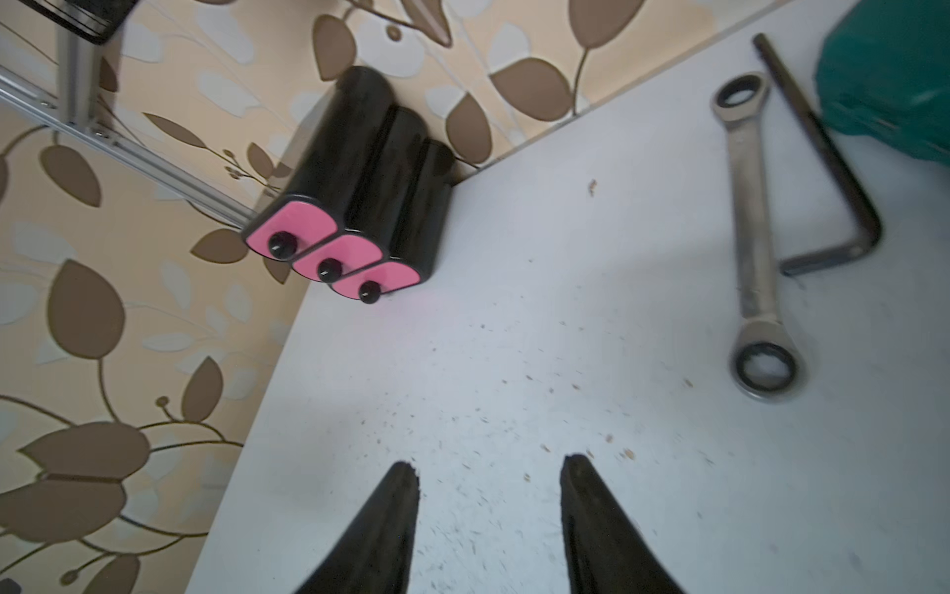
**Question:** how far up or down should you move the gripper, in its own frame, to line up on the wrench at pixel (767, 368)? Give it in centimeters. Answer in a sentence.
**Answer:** Go 3.2 cm down.

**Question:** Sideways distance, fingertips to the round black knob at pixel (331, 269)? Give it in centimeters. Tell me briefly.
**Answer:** About 19.2 cm left, I think.

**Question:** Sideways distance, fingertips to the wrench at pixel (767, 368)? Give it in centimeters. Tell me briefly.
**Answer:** About 15.9 cm right, I think.

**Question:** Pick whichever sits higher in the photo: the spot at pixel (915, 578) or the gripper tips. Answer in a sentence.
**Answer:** In the photo, the gripper tips appear higher than the spot at pixel (915, 578).

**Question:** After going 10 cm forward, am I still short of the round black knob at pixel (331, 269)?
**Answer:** Yes

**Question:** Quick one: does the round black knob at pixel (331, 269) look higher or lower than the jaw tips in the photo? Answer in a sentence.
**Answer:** In the photo, the round black knob at pixel (331, 269) appears higher than the jaw tips.

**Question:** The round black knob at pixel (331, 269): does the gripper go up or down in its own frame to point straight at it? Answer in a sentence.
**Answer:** You'd move down.

